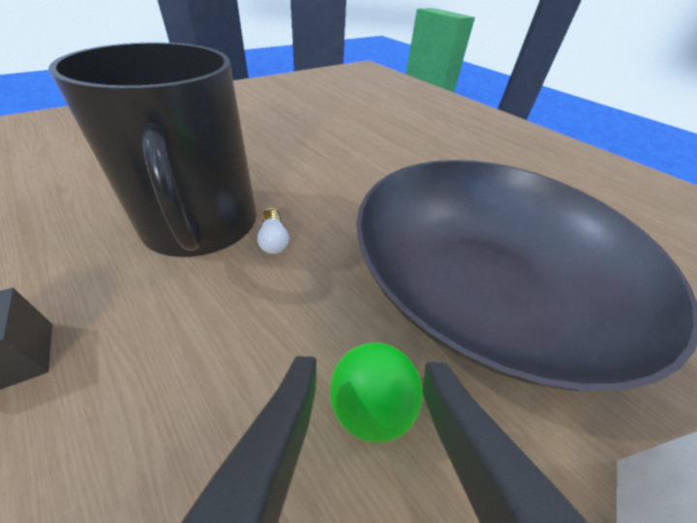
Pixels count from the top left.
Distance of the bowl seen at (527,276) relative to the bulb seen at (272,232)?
18.7 cm.
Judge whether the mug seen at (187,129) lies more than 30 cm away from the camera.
No.
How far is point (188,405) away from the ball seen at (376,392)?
9.8 cm.
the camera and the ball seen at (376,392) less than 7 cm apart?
No.
